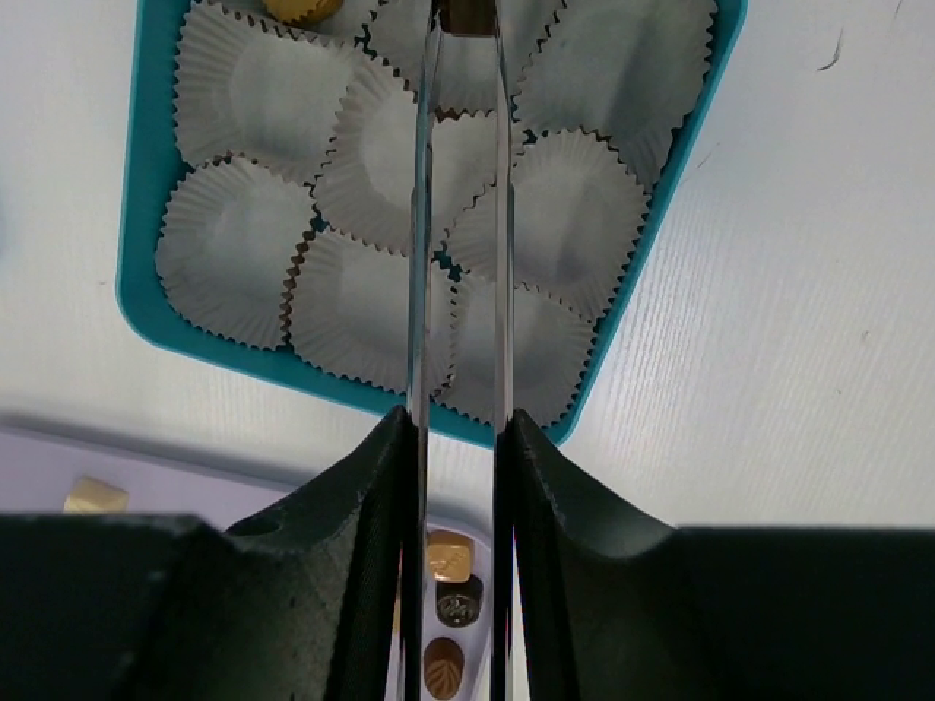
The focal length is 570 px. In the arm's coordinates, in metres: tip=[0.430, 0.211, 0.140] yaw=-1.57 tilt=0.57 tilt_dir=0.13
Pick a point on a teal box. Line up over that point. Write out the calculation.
Teal box: at (154, 164)
Spot straight below the gripper: (480, 327)
Error right in the picture: about -0.121 m
Error up in the picture: about 0.063 m
Picture right, in the arm's axes = (cos(yaw), sin(yaw)) = (cos(-1.57), sin(-1.57)) = (0.001, -1.000)
Picture up, in the arm's axes = (-sin(yaw), cos(yaw)) = (1.000, 0.001)
Move = error right * picture right + error up * picture up = -0.121 * (0.001, -1.000) + 0.063 * (1.000, 0.001) = (0.063, 0.121) m
Goal = tip + move = (0.430, 0.211) + (0.063, 0.121) = (0.493, 0.332) m
Length of the move = sqrt(0.063^2 + 0.121^2) = 0.136 m
Lined up already (within 0.02 m)? 0.136 >= 0.02, so no
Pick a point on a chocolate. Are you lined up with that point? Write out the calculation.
Chocolate: at (456, 599)
Spot straight below the gripper: (480, 327)
Error right in the picture: about -0.012 m
Error up in the picture: about -0.156 m
Picture right, in the arm's axes = (cos(yaw), sin(yaw)) = (cos(-1.57), sin(-1.57)) = (0.001, -1.000)
Picture up, in the arm's axes = (-sin(yaw), cos(yaw)) = (1.000, 0.001)
Move = error right * picture right + error up * picture up = -0.012 * (0.001, -1.000) + (-0.156) * (1.000, 0.001) = (-0.156, 0.012) m
Goal = tip + move = (0.430, 0.211) + (-0.156, 0.012) = (0.274, 0.223) m
Length of the move = sqrt((-0.156)^2 + 0.012^2) = 0.156 m
Lined up (within 0.02 m)? 0.156 >= 0.02, so no
